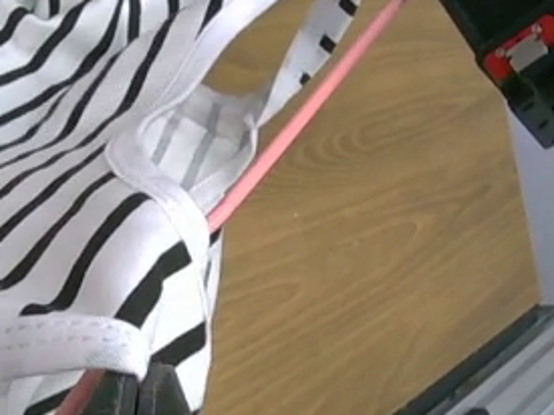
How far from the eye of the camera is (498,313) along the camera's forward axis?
69.9 cm

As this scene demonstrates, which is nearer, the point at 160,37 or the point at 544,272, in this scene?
the point at 160,37

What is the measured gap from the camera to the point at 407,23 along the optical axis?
25.10 inches

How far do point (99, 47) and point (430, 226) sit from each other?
360 mm

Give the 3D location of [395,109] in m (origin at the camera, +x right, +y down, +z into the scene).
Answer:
(0.086, -0.071, 0.606)

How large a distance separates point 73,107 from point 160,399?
0.721 feet

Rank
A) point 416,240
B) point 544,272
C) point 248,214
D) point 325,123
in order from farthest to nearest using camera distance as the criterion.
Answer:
point 544,272 → point 416,240 → point 325,123 → point 248,214

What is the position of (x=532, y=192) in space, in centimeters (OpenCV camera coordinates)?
(24.7, -1.3, 80.9)

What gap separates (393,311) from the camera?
57.1 centimetres

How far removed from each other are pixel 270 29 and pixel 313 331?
19.0 centimetres

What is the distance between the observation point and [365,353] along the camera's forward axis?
1.766ft

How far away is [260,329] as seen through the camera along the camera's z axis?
1.505 ft

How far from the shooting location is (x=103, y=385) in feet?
0.403

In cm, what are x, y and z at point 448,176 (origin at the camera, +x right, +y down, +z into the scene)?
(13.5, -2.3, 65.8)

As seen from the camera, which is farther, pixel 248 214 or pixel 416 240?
pixel 416 240

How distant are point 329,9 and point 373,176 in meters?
0.254

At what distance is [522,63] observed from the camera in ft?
0.705

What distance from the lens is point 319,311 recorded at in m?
0.504

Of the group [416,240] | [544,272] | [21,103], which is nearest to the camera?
[21,103]

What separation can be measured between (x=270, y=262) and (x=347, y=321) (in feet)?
0.274

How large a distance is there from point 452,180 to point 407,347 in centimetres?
15.3

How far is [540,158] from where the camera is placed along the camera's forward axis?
79.6 centimetres

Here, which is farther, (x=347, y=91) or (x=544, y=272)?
(x=544, y=272)
